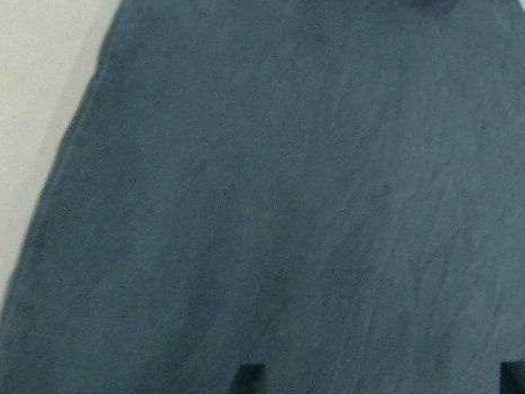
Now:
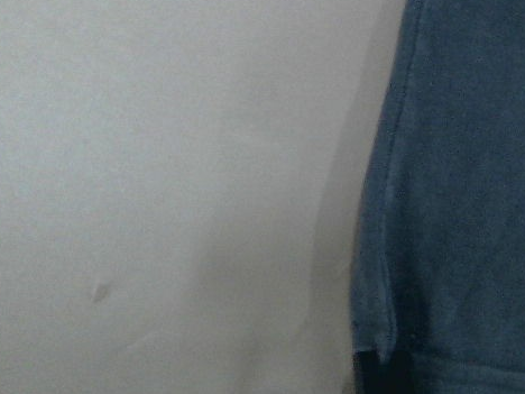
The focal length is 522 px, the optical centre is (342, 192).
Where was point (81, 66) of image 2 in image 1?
out of view
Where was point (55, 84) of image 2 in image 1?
out of view
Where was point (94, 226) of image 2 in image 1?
out of view
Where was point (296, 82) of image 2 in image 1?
out of view
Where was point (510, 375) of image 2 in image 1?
out of view
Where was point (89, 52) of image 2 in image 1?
out of view
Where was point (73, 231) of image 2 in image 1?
out of view
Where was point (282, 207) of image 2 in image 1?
out of view
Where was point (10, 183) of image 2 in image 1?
out of view
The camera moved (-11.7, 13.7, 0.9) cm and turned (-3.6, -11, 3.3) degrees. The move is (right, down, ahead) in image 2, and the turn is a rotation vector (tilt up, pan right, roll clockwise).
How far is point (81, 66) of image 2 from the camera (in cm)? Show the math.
Same point in image 1: out of view, so can't triangulate
Depth ≈ 12.5 cm
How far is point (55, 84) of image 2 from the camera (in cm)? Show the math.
Same point in image 1: out of view, so can't triangulate
Depth ≈ 12.3 cm
